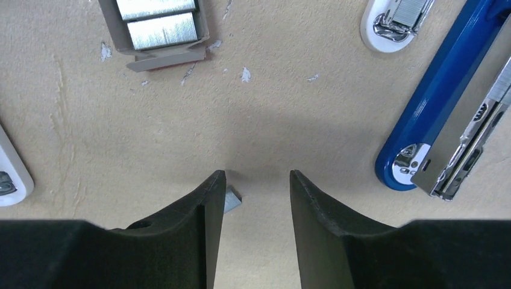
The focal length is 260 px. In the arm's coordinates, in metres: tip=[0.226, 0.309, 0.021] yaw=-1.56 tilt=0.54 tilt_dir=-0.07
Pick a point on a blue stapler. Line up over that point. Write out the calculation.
Blue stapler: pixel (460, 102)
Going straight down, the gripper lands at: (256, 166)
Error right in the image: about 0.105 m
Error up in the image: about 0.043 m
Image right, in the arm's axes = (cos(yaw), sin(yaw)) = (cos(-1.56), sin(-1.56)) = (0.011, -1.000)
Image up, in the arm's axes = (-sin(yaw), cos(yaw)) = (1.000, 0.011)
Move = error right * image right + error up * image up = 0.105 * (0.011, -1.000) + 0.043 * (1.000, 0.011) = (0.044, -0.105) m
New position = tip + move = (0.226, 0.309) + (0.044, -0.105) = (0.270, 0.204) m
Length of the move = sqrt(0.044^2 + (-0.105)^2) = 0.114 m
Lined up before the move (within 0.02 m)? 0.114 >= 0.02, so no
